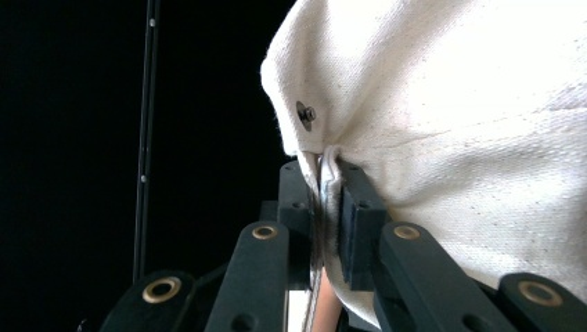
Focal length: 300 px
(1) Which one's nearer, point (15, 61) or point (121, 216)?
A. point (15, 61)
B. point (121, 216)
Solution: A. point (15, 61)
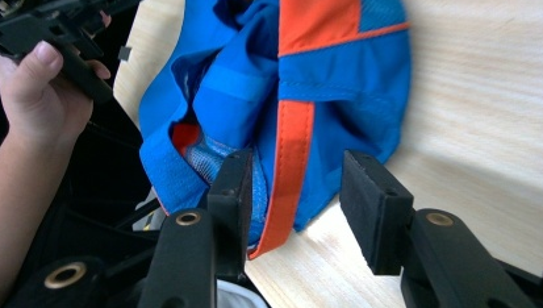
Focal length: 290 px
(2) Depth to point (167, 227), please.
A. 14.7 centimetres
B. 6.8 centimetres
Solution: B. 6.8 centimetres
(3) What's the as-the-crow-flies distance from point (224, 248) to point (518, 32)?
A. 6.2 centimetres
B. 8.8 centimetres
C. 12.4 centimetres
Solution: C. 12.4 centimetres
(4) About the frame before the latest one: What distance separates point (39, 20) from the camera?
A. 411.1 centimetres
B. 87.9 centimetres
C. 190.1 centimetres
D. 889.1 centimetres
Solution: B. 87.9 centimetres
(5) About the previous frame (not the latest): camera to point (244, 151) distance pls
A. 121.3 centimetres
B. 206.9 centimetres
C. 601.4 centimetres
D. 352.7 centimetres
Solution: A. 121.3 centimetres
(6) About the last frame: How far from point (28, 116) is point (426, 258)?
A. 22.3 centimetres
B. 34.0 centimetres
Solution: B. 34.0 centimetres
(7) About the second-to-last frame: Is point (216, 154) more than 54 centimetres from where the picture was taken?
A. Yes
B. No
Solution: A. Yes
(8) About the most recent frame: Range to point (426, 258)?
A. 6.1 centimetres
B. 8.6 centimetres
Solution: A. 6.1 centimetres
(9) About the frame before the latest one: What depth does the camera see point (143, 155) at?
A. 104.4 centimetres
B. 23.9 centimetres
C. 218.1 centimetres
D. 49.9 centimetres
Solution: A. 104.4 centimetres
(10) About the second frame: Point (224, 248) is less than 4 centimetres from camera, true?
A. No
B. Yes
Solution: A. No
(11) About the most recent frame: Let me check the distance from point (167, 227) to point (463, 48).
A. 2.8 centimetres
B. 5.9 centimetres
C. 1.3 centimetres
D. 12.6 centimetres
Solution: D. 12.6 centimetres
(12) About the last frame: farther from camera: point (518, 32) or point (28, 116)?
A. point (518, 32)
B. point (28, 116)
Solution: B. point (28, 116)
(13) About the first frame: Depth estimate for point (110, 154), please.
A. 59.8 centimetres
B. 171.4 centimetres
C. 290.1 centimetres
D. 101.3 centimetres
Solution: D. 101.3 centimetres
